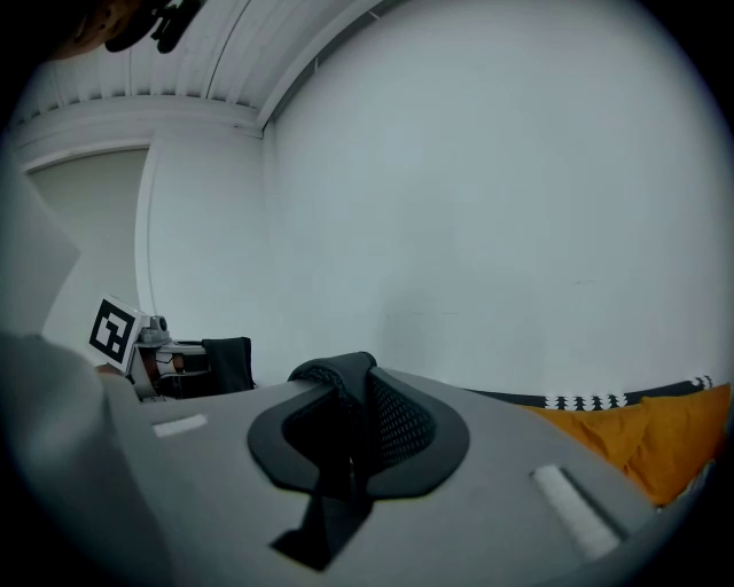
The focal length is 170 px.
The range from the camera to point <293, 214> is 44.0 in.
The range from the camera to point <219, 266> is 41.4 in.
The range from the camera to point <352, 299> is 35.2 in.
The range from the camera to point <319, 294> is 42.2 in.
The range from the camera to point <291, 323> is 52.9 in.
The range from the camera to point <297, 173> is 40.3 in.
